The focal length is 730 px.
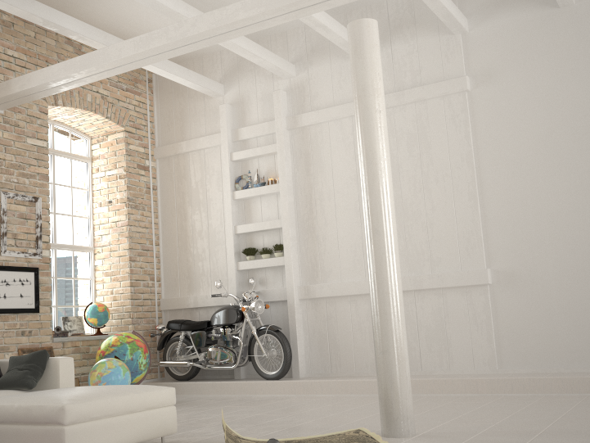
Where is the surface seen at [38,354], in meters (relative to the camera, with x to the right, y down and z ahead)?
(-2.11, 1.10, 5.87)

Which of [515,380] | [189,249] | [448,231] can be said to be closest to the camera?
[515,380]

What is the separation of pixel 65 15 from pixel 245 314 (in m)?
4.14

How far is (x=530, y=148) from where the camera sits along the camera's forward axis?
8270mm

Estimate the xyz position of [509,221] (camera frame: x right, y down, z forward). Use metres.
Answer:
(2.37, 0.00, 8.30)

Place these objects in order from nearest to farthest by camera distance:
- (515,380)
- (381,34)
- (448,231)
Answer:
(515,380) < (448,231) < (381,34)

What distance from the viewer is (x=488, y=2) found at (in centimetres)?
864

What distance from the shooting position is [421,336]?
863cm

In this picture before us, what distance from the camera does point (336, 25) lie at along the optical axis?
27.7ft

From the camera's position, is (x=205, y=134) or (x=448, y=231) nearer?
(x=448, y=231)

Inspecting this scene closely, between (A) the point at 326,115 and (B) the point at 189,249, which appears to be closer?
(A) the point at 326,115

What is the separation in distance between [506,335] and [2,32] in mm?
6763

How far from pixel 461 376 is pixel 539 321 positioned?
1.02 meters

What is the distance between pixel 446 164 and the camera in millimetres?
8674

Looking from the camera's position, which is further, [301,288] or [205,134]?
[205,134]

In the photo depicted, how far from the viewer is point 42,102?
29.0 ft

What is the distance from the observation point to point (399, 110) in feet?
29.6

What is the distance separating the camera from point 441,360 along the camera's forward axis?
334 inches

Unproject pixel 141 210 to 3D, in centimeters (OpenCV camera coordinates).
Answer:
(-220, -15, 1029)

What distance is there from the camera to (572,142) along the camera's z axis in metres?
8.07

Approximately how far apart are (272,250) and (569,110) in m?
3.94

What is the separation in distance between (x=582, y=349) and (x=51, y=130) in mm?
7137

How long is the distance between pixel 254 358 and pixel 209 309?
3.99 ft
